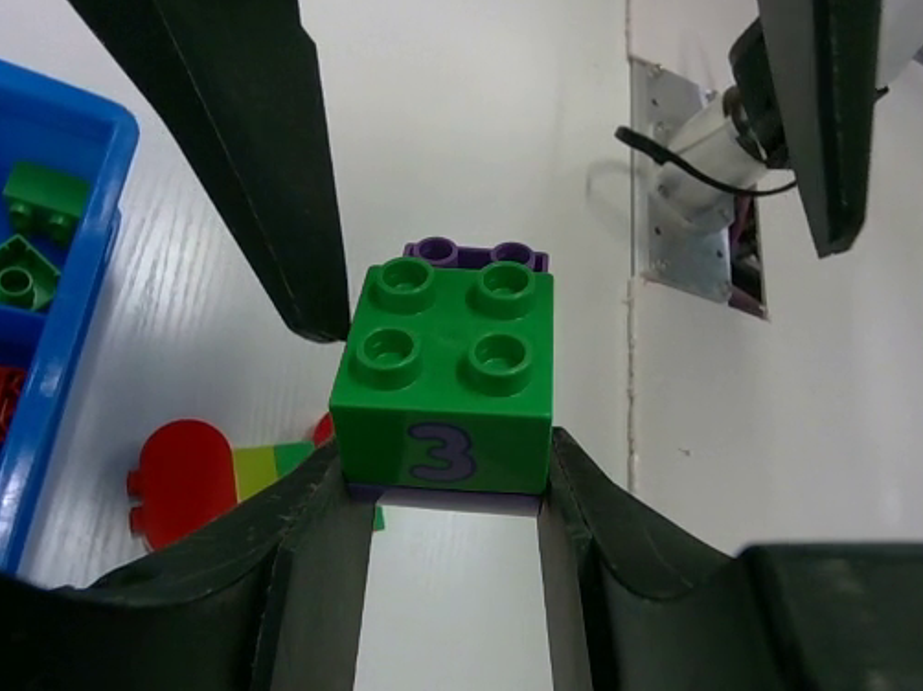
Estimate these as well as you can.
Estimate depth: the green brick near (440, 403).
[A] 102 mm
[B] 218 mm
[A] 102 mm

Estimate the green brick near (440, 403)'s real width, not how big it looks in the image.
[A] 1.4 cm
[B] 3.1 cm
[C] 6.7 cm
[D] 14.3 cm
[B] 3.1 cm

